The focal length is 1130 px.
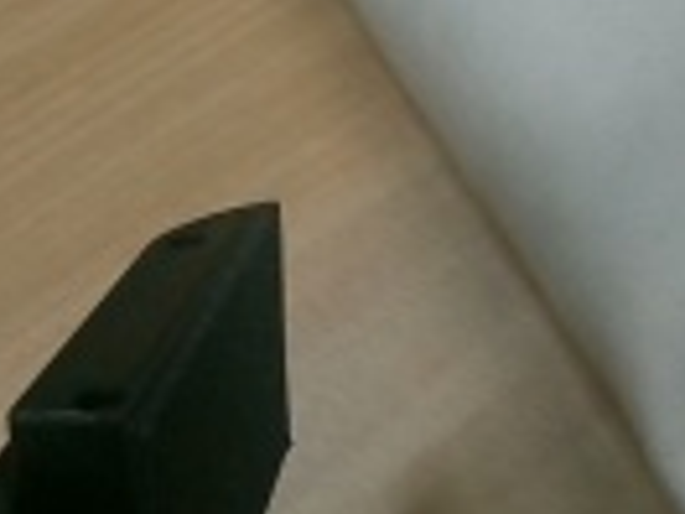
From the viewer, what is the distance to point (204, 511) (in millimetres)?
81

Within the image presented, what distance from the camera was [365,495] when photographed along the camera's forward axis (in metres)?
0.124

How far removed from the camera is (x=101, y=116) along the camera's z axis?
0.155 meters

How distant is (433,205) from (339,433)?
0.029 meters

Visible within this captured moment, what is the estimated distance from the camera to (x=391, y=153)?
141 mm

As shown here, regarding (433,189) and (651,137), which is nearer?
(651,137)

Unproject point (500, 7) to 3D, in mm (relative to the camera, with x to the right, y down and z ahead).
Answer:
(16, -25, 110)

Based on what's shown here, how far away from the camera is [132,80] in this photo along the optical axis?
15.7 centimetres

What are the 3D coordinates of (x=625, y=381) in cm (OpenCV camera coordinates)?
(2.6, 1.1, 10.1)

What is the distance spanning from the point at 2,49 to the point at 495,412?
0.294 ft

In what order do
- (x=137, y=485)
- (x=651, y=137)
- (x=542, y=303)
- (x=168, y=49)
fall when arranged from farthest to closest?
(x=168, y=49), (x=542, y=303), (x=651, y=137), (x=137, y=485)

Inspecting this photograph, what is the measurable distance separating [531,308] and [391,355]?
1.7 cm

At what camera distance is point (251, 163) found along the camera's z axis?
146 millimetres

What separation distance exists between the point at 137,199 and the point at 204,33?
0.026m

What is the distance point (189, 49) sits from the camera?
0.511 ft

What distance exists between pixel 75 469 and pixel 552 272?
0.058 metres

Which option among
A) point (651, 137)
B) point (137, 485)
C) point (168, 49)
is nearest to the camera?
point (137, 485)

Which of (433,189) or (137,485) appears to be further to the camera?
(433,189)

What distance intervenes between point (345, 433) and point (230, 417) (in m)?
0.042

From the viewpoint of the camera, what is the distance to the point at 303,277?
13.7 cm

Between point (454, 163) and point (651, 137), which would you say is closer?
point (651, 137)

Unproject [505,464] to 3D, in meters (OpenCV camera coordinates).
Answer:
(0.018, 0.022, 0.121)

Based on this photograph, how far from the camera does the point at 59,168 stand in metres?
0.153
